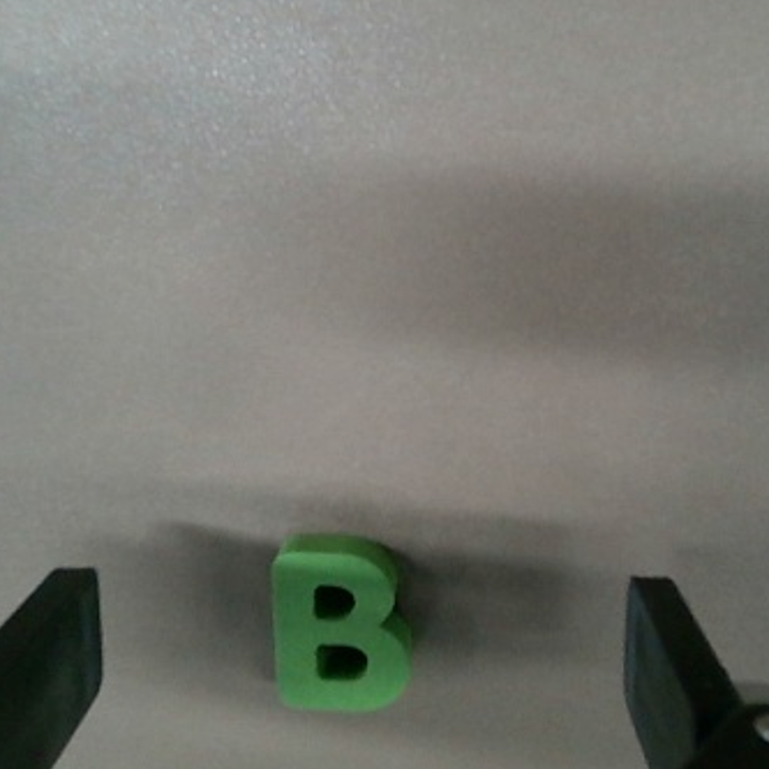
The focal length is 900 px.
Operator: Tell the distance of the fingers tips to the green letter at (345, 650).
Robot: 9 millimeters
